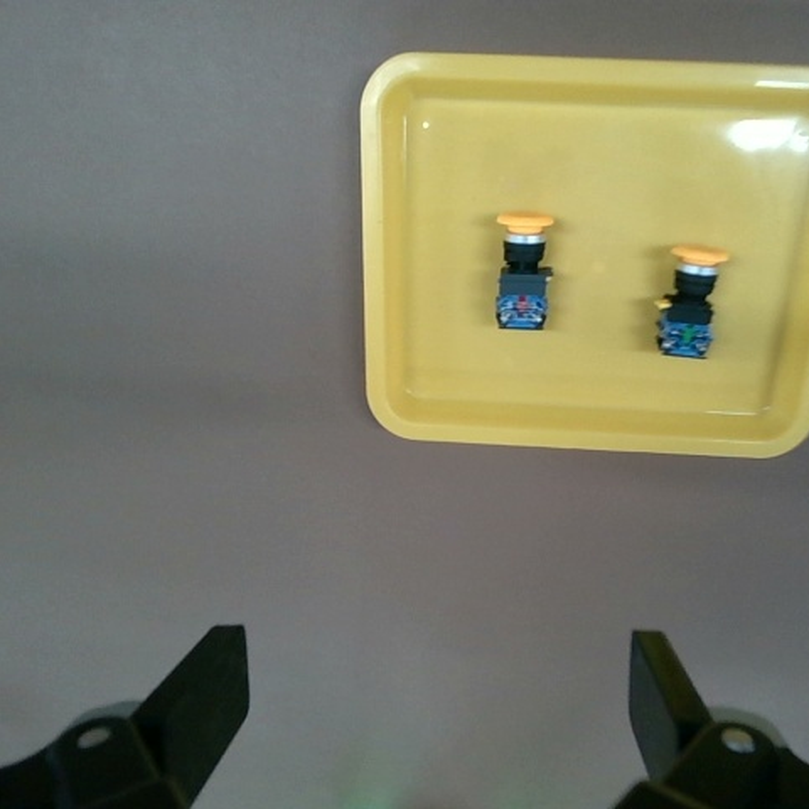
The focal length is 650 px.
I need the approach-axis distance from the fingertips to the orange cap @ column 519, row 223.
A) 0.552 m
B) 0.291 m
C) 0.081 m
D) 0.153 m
B
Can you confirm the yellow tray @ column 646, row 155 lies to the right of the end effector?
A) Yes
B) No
A
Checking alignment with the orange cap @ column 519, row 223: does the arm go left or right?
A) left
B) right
B
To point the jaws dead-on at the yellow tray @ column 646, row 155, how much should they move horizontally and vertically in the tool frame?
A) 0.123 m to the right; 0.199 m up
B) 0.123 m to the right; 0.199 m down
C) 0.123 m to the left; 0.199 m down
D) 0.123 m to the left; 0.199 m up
A
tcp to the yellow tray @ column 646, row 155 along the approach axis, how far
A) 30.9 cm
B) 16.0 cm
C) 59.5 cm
A
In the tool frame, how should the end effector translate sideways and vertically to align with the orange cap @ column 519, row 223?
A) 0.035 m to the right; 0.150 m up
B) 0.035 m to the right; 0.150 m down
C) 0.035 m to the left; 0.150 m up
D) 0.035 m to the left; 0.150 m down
A
